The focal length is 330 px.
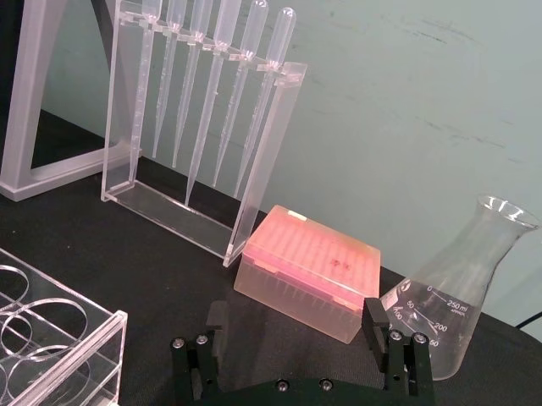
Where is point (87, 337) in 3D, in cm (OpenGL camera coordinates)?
(-7.7, -5.6, -13.8)

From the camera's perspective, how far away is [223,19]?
9.85 inches

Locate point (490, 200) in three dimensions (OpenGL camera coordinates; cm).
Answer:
(16.5, 0.2, -24.8)

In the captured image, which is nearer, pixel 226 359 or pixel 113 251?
pixel 226 359

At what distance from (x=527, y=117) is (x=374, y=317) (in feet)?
1.906

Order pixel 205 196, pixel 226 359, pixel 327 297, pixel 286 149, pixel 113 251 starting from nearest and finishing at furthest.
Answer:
pixel 226 359
pixel 327 297
pixel 113 251
pixel 205 196
pixel 286 149

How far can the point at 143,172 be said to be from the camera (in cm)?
42.6

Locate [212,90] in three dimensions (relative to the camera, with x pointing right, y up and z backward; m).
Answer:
(-0.049, 0.095, -0.278)

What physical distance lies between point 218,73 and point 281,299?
196 mm

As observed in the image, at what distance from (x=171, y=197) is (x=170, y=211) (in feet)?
0.116

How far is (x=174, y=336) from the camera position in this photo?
0.793 ft

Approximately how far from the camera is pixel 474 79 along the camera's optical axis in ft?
1.800

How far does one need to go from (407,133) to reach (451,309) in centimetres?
44.6

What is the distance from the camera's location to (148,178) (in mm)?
415

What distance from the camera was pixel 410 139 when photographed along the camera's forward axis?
622mm

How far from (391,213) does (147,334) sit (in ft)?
1.902

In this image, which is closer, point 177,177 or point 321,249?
point 321,249

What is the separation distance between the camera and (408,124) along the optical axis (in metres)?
0.612

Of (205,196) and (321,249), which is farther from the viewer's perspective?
(205,196)

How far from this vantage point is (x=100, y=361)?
158 mm

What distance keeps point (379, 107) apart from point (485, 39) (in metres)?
0.186

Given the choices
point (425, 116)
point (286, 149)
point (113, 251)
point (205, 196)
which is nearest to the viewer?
point (113, 251)

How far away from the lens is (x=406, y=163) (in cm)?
64.4
